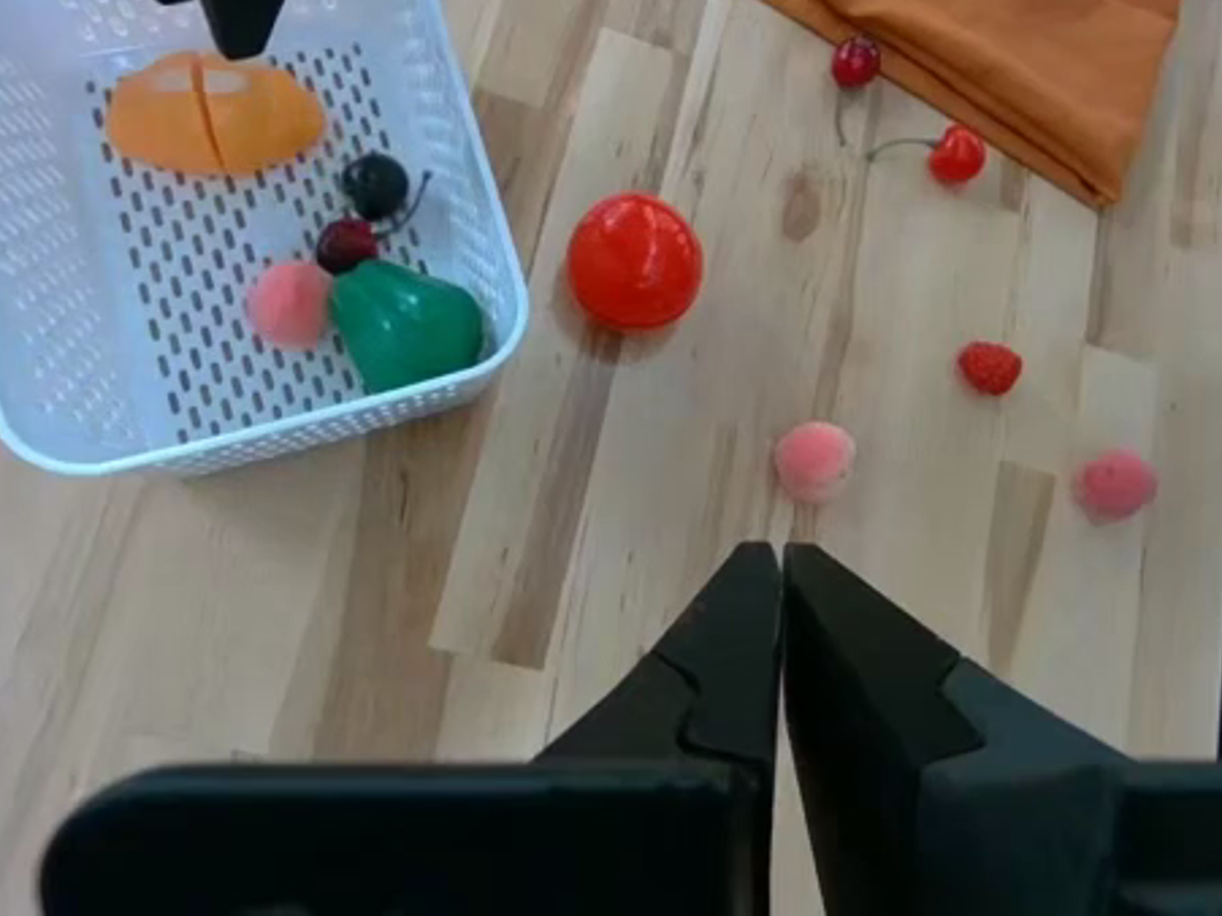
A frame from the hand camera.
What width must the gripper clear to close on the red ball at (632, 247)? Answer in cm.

That'd be about 5.2 cm.

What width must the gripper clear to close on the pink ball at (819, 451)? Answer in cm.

That'd be about 3.1 cm.

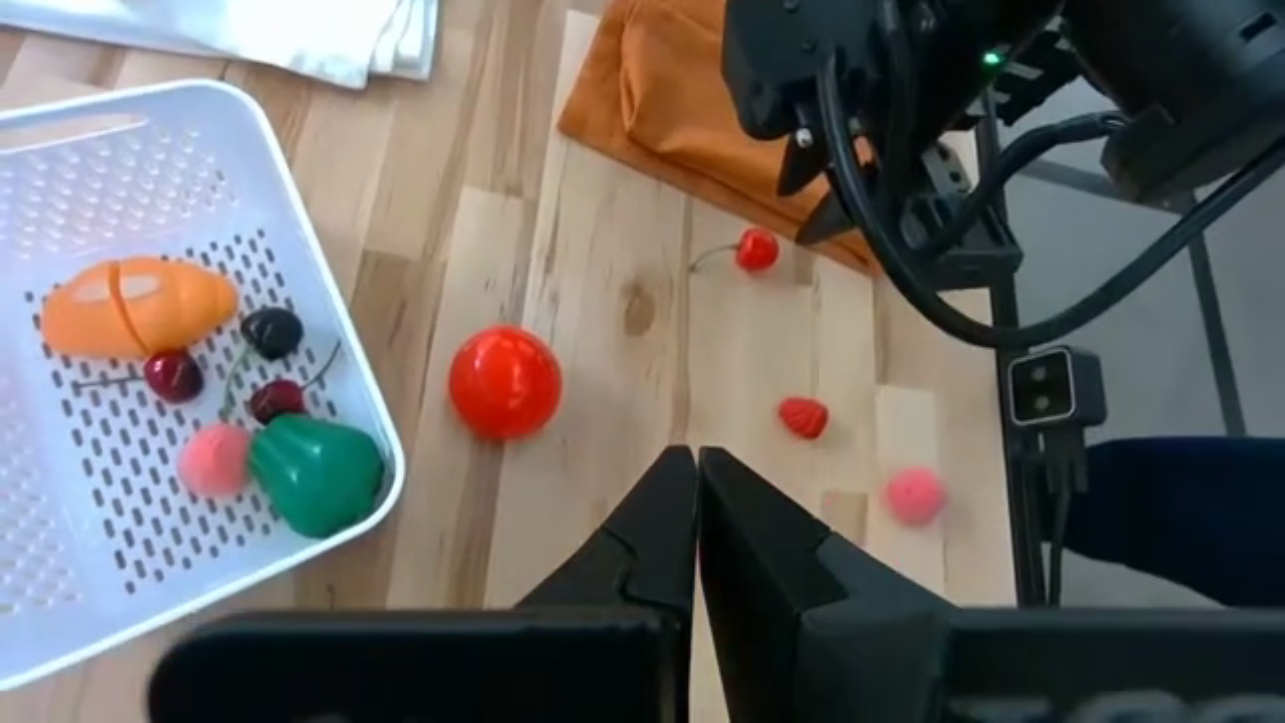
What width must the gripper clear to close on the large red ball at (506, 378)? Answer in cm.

That'd be about 5.3 cm.

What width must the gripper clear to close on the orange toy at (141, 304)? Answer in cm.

That'd be about 4.4 cm.

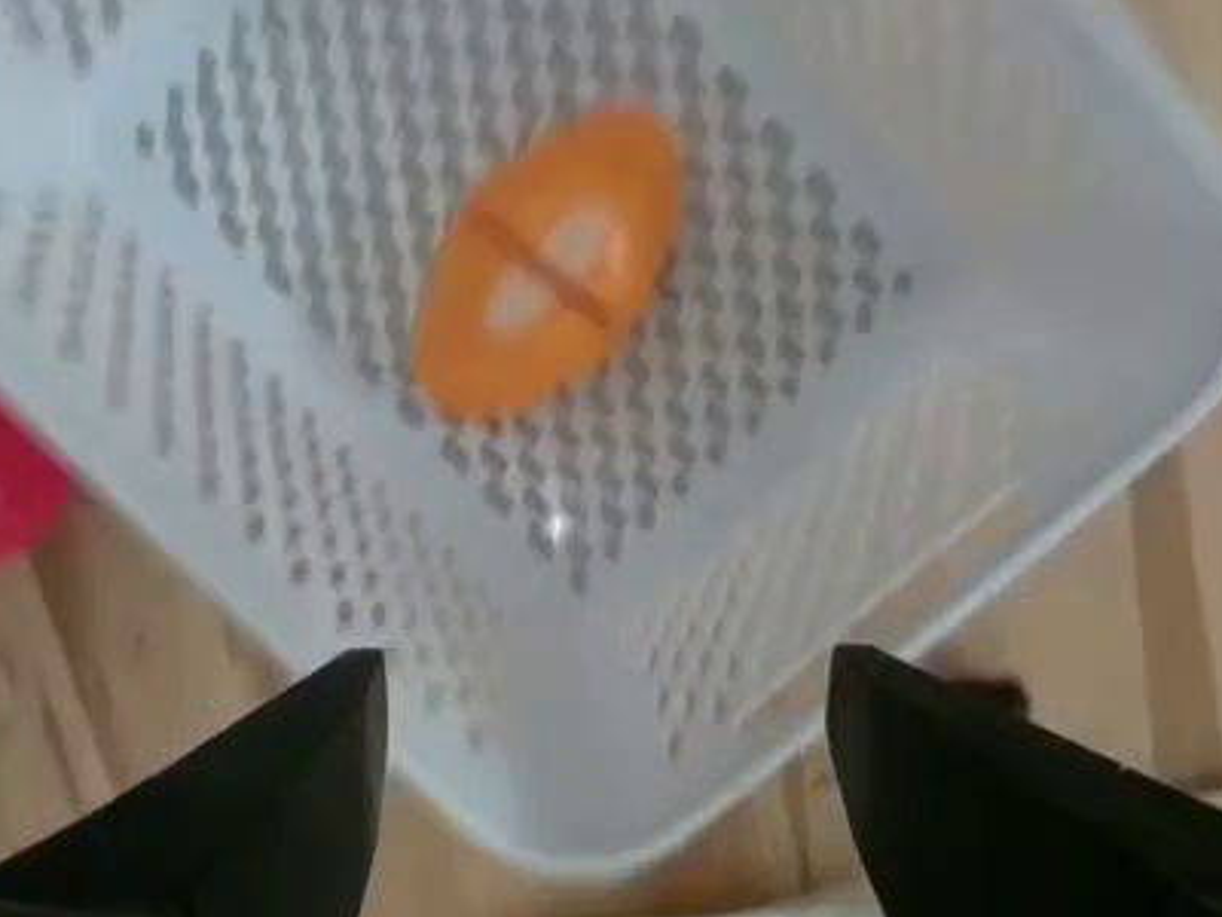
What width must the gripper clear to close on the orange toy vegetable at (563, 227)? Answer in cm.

That'd be about 4.2 cm.

